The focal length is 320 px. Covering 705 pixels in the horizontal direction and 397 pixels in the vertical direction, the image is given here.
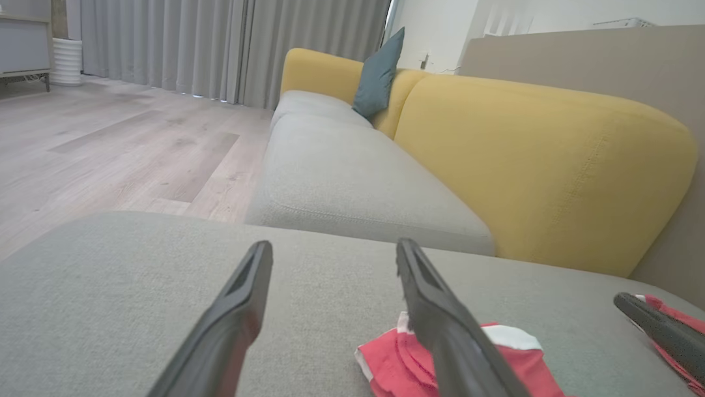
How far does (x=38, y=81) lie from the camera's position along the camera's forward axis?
2.433 meters

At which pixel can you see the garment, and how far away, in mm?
[397,378], 216 mm

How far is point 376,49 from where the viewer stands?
3.584 metres

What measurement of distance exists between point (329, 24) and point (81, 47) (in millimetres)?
2264

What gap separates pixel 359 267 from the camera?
1.301 feet

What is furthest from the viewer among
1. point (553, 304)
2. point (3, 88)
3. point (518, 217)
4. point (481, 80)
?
point (3, 88)

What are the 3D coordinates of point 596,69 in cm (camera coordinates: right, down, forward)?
(73.3, -38.8, 100.5)

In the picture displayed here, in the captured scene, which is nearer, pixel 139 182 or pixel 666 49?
pixel 666 49

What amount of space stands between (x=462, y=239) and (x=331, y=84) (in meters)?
2.327

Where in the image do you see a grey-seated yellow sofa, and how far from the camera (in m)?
(534,163), 0.743 m

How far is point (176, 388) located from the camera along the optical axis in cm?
5.4

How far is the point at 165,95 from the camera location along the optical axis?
3.019 m

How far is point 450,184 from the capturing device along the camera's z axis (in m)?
1.056

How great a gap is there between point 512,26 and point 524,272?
1.755m

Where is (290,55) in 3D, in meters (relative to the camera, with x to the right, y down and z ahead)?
(-0.520, -1.204, 2.734)

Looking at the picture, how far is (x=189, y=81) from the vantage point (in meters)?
3.342

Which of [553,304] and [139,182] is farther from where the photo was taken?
[139,182]

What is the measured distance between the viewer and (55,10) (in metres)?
2.385

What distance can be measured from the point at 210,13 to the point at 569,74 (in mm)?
3270
